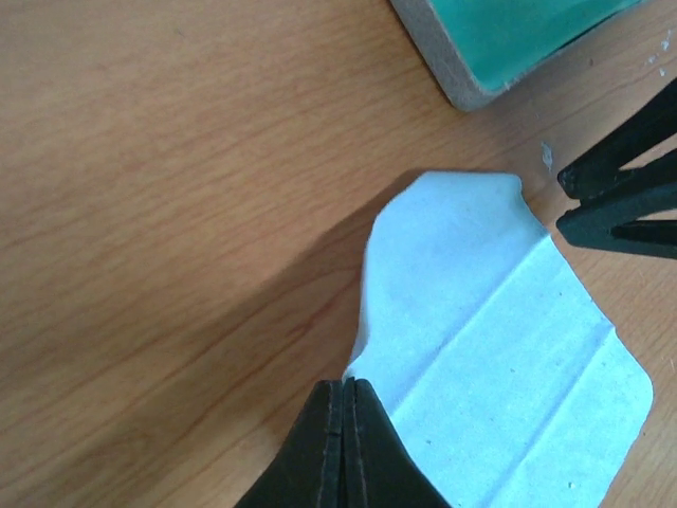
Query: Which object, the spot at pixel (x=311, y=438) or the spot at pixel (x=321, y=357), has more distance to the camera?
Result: The spot at pixel (x=321, y=357).
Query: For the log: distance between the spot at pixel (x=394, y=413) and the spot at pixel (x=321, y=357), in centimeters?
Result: 3.0 cm.
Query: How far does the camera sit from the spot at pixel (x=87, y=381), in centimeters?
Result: 10.1 cm.
